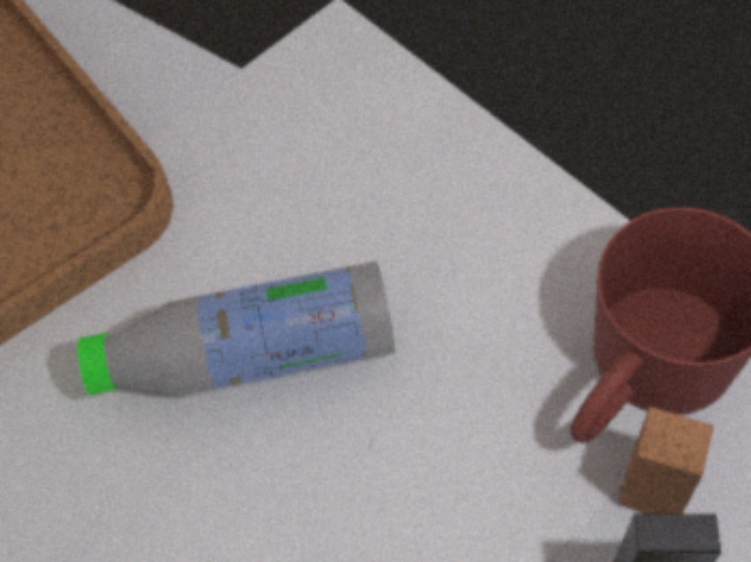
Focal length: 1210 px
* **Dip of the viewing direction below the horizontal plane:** 61°
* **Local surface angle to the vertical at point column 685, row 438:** 90°
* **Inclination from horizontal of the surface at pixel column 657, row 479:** 90°
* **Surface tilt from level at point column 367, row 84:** 0°
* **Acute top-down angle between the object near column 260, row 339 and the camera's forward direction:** 84°
